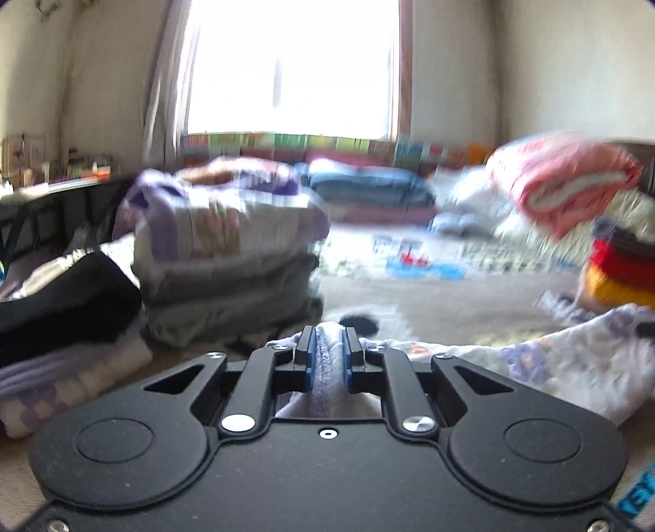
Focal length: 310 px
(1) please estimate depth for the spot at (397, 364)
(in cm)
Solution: Approximately 9 cm.
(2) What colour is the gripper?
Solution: The gripper is black.
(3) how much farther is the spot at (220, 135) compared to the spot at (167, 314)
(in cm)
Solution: Approximately 114 cm.
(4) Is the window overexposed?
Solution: Yes, the window is blown out to bright white.
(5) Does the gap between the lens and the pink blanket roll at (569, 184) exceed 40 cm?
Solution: Yes.
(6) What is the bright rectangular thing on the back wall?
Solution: It is a window with daylight coming through.
